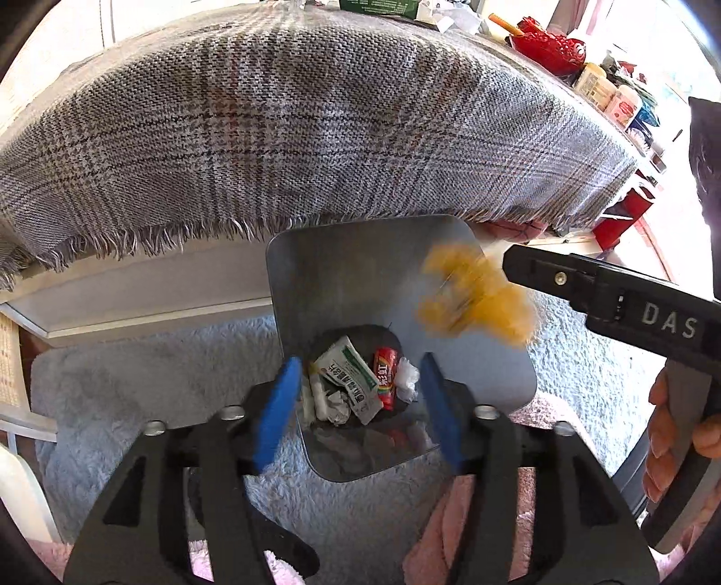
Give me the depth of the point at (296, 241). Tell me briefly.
Somewhere near 8.6 inches.
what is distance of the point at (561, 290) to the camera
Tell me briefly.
It's roughly 3.7 inches from the lens.
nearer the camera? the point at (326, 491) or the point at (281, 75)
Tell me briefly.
Going with the point at (281, 75).
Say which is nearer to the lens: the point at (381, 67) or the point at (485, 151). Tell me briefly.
The point at (381, 67) is closer to the camera.
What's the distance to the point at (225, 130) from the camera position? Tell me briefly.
About 4.9 inches from the camera.
